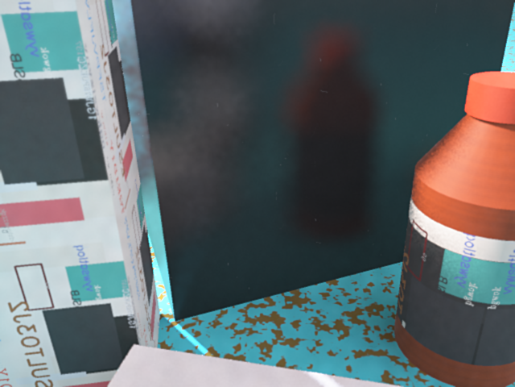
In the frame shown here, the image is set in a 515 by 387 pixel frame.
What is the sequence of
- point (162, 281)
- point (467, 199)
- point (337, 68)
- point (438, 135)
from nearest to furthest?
point (467, 199)
point (337, 68)
point (438, 135)
point (162, 281)

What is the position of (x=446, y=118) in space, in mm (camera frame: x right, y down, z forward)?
(107, -43, 263)

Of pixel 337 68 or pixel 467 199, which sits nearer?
pixel 467 199

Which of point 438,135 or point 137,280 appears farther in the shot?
point 438,135

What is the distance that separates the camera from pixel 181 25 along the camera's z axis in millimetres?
193

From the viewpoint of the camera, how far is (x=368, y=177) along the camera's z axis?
261mm

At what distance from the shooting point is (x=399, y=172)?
26.7 cm

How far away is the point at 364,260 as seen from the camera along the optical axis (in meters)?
0.286

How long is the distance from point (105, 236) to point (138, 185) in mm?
60

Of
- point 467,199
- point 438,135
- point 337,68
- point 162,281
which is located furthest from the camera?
point 162,281

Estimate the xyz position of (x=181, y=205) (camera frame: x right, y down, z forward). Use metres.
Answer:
(-0.037, 0.006, 0.227)

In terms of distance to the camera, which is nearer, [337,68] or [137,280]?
[137,280]

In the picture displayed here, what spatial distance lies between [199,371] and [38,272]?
6.8 centimetres

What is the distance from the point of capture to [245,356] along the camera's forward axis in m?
0.230

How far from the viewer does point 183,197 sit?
0.226 meters

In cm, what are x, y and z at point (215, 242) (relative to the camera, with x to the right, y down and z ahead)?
(-2.2, 2.6, 24.3)

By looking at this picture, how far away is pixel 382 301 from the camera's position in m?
0.264

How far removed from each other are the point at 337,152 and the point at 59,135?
0.147 metres

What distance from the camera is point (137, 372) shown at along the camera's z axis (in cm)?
16.8

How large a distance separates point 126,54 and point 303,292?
0.544ft

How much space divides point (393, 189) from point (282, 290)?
0.088 meters

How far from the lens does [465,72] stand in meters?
0.255

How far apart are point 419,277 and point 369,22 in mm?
122
